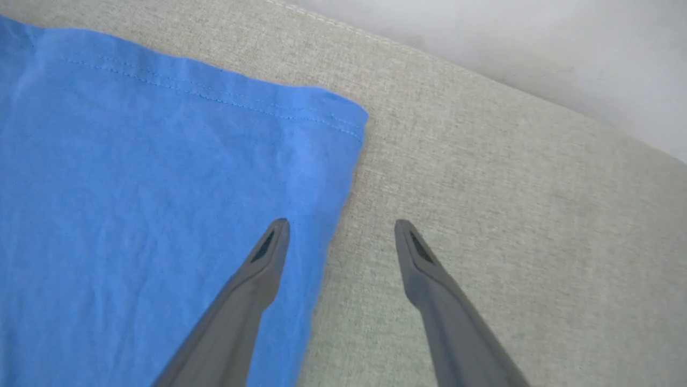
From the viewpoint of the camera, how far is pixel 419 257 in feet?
0.285

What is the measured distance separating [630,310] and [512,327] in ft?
0.341

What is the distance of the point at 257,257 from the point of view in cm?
8.5

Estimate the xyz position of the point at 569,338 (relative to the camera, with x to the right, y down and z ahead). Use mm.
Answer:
(147, 95, 164)

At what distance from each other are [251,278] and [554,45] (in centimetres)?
30.5

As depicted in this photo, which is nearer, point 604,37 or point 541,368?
point 541,368

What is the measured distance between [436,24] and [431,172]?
0.170 metres

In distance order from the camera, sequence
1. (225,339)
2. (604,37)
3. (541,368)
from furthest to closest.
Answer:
(604,37) > (541,368) > (225,339)

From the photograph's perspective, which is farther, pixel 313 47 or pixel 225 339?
pixel 313 47

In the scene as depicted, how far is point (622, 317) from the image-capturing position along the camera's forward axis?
6.82 inches

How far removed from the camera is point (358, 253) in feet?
0.483

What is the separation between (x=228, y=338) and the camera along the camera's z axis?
0.202 feet

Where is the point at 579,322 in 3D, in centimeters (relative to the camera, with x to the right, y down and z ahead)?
(15.5, 8.5, 16.6)

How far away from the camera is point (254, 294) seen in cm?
7.2

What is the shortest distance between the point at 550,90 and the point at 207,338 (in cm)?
37.3

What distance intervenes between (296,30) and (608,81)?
0.984ft

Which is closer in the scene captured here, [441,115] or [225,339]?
[225,339]

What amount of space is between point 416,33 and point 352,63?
13.4cm

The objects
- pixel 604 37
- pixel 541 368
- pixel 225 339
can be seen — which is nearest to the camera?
pixel 225 339

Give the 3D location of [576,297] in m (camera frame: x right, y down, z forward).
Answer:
(0.153, 0.069, 0.166)

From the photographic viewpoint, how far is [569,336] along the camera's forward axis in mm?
164

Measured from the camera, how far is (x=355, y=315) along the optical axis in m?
0.137

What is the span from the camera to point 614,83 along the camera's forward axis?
245mm
